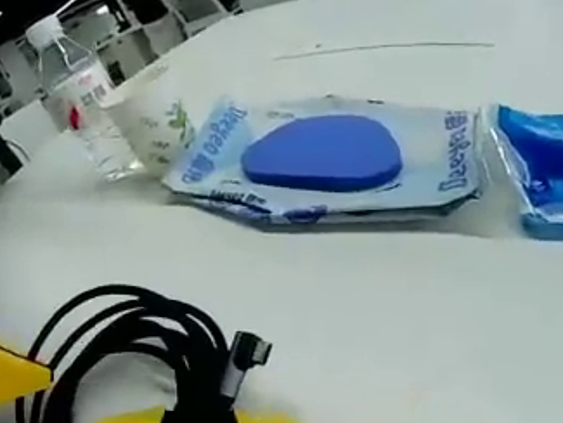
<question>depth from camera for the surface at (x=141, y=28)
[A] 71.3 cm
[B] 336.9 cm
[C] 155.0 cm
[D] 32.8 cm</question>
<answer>B</answer>
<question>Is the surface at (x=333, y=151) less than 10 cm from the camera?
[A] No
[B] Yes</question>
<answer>A</answer>
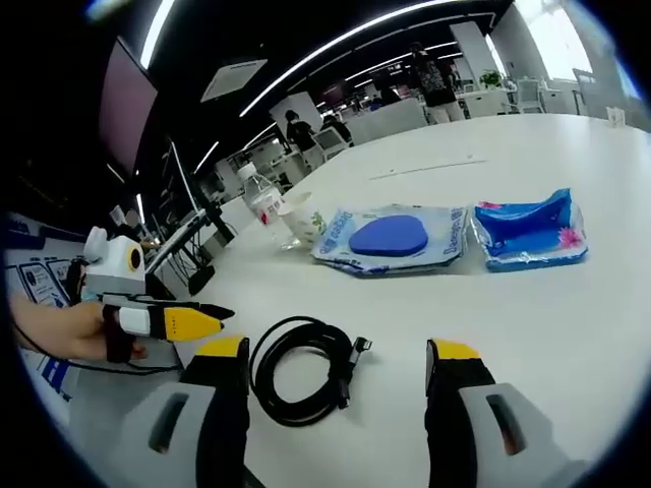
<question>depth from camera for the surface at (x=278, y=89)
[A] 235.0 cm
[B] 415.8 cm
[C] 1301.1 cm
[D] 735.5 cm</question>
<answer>B</answer>
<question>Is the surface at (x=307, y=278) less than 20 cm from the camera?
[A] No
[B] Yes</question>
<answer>A</answer>
